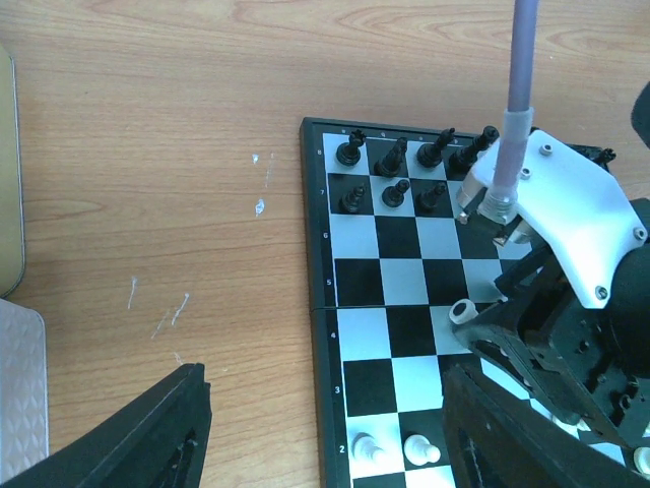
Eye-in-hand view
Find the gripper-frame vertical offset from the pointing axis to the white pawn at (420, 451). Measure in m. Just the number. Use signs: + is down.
+0.129
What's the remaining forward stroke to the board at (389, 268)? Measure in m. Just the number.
0.164
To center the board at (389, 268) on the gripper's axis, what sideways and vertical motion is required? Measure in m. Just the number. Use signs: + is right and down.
[+0.042, +0.055]
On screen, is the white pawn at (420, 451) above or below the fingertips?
below
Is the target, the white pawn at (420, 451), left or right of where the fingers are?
right
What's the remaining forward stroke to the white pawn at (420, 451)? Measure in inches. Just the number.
3.3
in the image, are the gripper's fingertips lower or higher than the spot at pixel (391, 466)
higher
